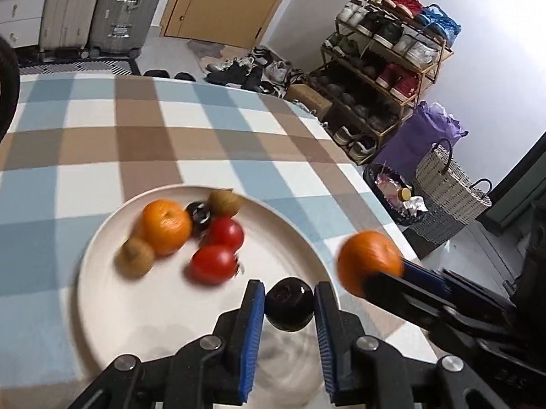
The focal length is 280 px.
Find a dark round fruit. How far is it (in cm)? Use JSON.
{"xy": [289, 304], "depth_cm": 12.1}
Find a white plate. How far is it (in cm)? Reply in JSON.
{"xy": [112, 318], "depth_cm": 17.0}
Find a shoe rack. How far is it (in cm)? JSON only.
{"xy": [389, 67], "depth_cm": 152.7}
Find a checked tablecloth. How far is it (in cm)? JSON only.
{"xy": [91, 134], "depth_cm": 27.4}
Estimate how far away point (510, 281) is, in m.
1.99
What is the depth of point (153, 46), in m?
1.65
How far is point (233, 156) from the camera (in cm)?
37.7
